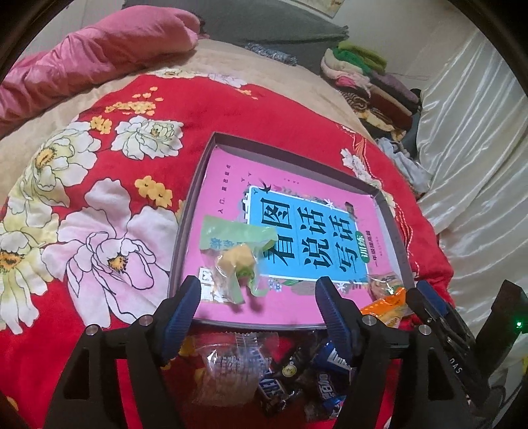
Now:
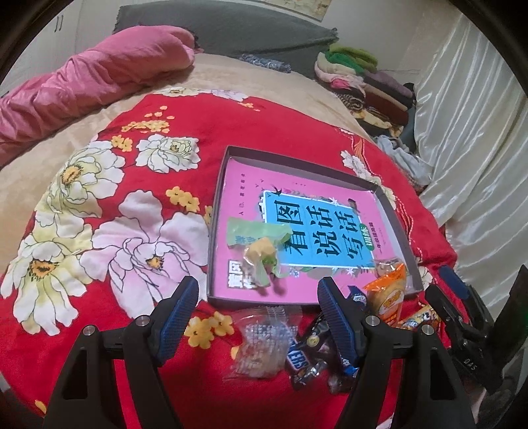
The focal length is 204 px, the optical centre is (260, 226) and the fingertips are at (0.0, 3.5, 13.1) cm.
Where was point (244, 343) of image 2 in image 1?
[206, 374]
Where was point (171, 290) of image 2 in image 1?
[131, 298]
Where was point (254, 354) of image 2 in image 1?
[217, 387]
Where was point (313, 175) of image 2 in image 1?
[309, 172]
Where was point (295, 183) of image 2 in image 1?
[288, 180]
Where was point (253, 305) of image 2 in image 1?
[221, 328]
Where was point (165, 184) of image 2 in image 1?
[136, 173]
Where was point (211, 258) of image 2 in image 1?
[177, 264]
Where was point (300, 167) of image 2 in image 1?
[295, 163]
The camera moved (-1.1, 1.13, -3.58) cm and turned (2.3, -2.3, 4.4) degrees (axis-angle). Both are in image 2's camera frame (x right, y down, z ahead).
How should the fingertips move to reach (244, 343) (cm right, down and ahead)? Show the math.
Match in image 1: (206, 374)
Lens distortion: too large to triangulate
Estimated depth ~ 13.5 cm
Right of the camera ~ -1.2 cm
Down from the camera ~ 8.8 cm
Offset = (right, down, depth) - fingertips = (-1.2, 8.8, 13.5) - (0.0, 3.5, 13.1) = (-1.2, 5.3, 0.4) cm
Would closing now pinch that exact spot? no
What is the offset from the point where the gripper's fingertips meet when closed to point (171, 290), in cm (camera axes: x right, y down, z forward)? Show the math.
Match in image 1: (131, 298)
Lens distortion: too large to triangulate
Estimated depth ~ 15.9 cm
Right of the camera ~ -7.6 cm
Down from the camera ~ 5.5 cm
Offset = (right, down, depth) - fingertips = (-7.6, 5.5, 15.9) - (0.0, 3.5, 13.1) = (-7.6, 2.0, 2.8) cm
Would closing now pinch that exact spot? no
